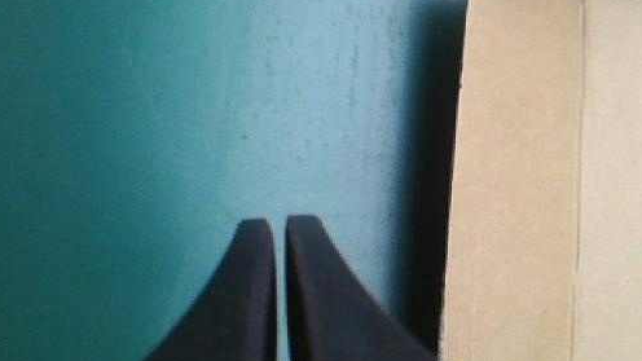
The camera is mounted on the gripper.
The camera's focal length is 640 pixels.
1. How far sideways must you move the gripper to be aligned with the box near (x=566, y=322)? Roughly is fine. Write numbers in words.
One hundred sixty-two millimetres right
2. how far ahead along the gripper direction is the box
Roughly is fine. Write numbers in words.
One hundred eighty-six millimetres
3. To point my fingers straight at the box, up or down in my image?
Down
